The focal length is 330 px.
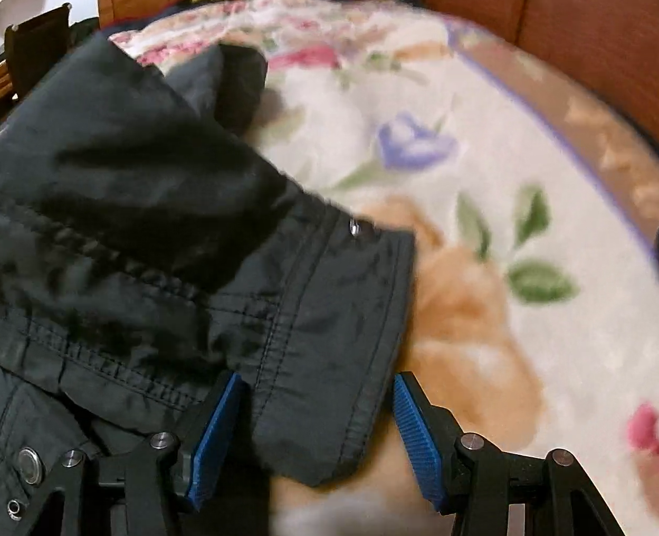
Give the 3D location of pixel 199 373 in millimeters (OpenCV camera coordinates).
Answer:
(-54, 43, 125)

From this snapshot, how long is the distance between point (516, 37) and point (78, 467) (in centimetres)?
82.6

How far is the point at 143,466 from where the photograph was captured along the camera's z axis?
0.06m

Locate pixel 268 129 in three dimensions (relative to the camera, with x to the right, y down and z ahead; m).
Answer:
(-0.054, -0.126, 0.280)

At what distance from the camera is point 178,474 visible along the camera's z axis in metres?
0.06

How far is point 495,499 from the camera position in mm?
53

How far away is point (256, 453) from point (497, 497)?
9.1 cm

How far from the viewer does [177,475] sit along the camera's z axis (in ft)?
0.20

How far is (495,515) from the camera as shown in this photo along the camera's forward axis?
49mm

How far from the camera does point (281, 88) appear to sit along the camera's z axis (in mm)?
331

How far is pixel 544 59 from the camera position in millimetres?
437

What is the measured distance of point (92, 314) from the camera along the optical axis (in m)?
0.11

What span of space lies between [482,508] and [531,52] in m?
0.74

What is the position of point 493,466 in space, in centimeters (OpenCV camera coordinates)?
(4.2, 4.9, 6.5)

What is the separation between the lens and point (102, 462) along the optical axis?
0.06 meters
